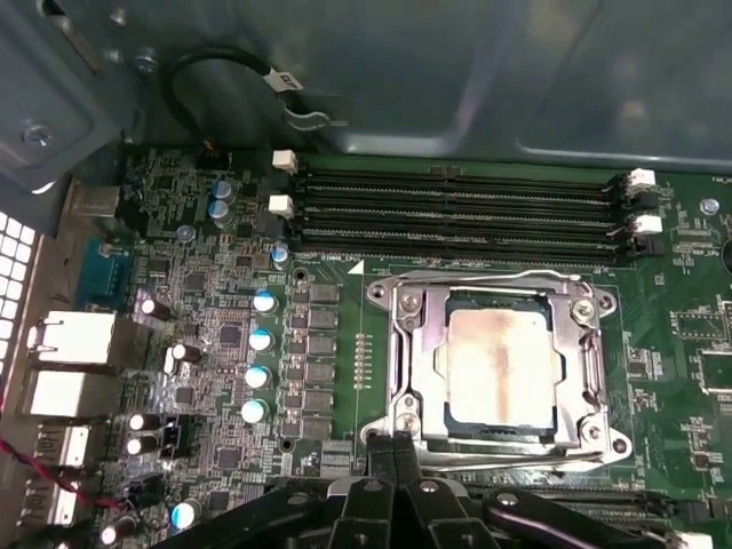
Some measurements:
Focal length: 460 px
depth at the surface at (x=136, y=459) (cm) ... 17
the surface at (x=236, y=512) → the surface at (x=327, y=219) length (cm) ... 12
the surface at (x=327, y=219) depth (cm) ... 19
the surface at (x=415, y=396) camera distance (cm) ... 17
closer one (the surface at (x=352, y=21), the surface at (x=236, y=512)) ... surface at (x=236, y=512)
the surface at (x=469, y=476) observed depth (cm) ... 17
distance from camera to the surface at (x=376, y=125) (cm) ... 19
